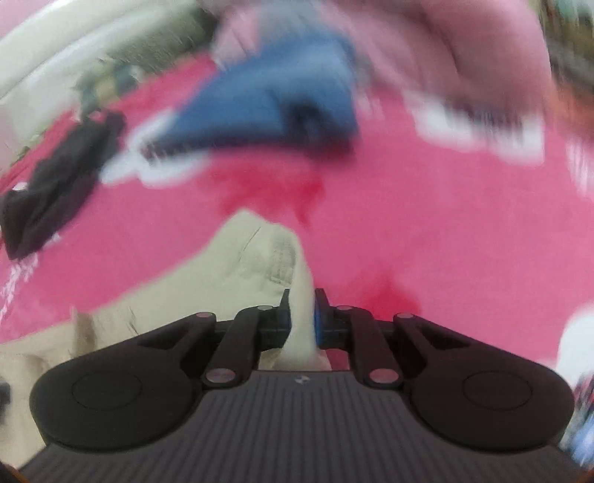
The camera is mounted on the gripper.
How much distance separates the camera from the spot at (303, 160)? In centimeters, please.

28.1 cm.

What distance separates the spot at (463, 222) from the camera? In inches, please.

7.8 in.

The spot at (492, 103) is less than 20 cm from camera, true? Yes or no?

No.

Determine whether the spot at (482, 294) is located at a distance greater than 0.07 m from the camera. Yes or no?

Yes.

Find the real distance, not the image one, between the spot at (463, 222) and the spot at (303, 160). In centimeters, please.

16.7 cm.

